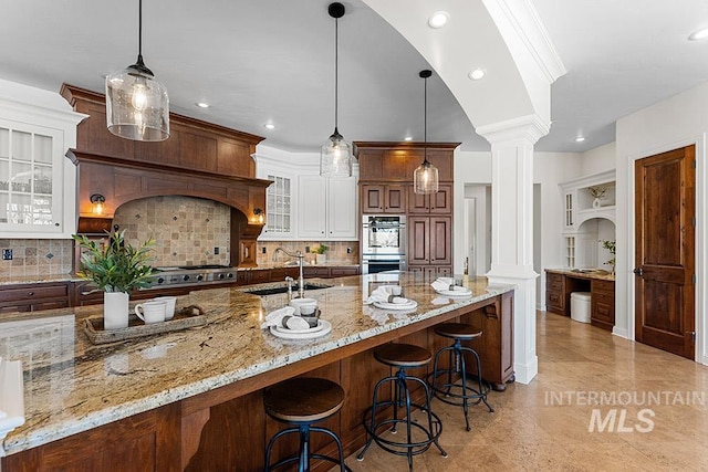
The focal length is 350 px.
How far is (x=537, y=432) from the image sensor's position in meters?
2.30

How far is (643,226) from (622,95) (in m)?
1.56

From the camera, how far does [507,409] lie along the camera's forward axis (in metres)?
2.60

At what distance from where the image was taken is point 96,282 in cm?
138

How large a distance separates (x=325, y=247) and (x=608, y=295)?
428 centimetres

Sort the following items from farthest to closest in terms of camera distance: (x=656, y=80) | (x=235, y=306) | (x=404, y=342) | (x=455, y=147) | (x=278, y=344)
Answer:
(x=455, y=147)
(x=656, y=80)
(x=404, y=342)
(x=235, y=306)
(x=278, y=344)

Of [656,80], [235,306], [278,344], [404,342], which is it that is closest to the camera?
[278,344]

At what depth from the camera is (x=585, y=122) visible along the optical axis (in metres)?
4.64

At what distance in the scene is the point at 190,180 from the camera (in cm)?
439

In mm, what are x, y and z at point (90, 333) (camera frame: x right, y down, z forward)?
(-1006, 371, 1320)

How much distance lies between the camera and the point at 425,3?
2062mm

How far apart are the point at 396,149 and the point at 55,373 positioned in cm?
500

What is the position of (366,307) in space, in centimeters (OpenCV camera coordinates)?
(7, 42, 201)

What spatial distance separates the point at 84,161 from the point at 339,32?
2959 millimetres

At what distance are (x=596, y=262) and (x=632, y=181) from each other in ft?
7.01

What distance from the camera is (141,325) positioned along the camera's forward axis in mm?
1442

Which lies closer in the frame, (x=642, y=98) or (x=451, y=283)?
(x=451, y=283)

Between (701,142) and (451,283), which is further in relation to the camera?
(701,142)

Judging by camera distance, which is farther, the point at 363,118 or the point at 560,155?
the point at 560,155

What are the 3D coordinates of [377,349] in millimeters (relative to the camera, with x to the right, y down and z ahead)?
(147, 704, 2139)

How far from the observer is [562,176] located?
621cm

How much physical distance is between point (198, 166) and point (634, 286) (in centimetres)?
571

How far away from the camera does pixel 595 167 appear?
5.87 meters
